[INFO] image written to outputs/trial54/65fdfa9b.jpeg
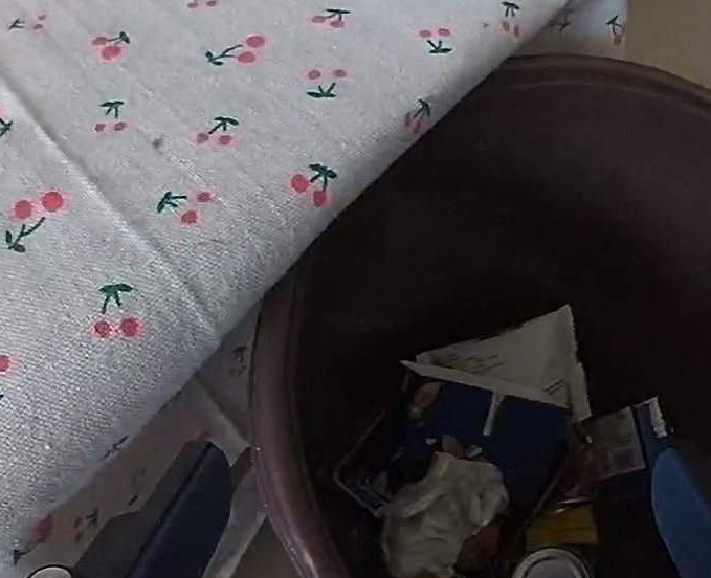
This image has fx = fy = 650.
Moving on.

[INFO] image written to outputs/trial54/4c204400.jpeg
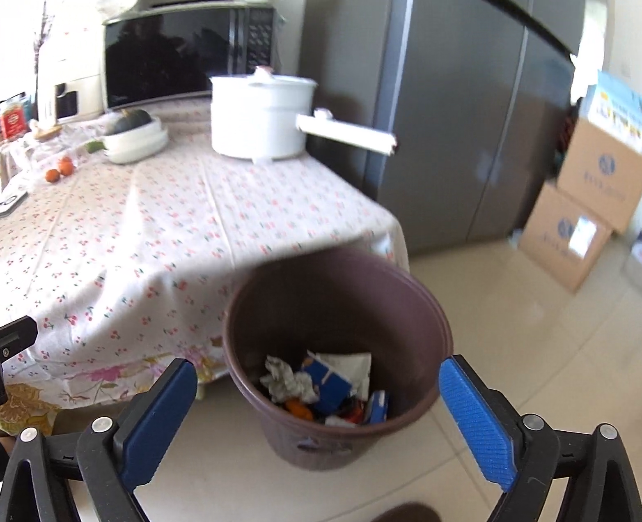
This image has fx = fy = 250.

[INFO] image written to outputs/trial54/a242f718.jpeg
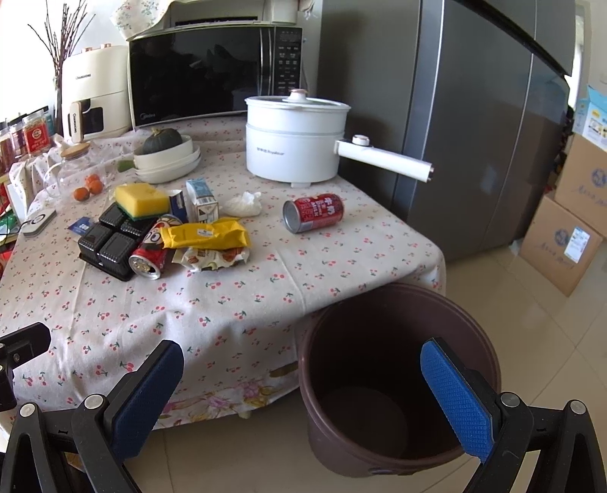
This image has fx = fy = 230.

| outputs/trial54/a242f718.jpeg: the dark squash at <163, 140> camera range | 542 millimeters |
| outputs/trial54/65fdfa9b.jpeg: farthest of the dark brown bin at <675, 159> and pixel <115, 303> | the dark brown bin at <675, 159> |
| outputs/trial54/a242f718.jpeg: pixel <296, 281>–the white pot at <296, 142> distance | 333 millimeters |
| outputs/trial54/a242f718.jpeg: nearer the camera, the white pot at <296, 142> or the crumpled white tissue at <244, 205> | the crumpled white tissue |
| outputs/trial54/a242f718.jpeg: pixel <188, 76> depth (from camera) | 526 millimeters |
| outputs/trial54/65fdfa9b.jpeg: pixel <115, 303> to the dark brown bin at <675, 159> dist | 222 millimeters |
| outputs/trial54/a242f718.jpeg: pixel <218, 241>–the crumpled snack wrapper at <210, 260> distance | 27 millimeters |
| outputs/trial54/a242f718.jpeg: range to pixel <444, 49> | 407 millimeters |
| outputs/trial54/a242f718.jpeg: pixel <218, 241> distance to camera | 323 millimeters |
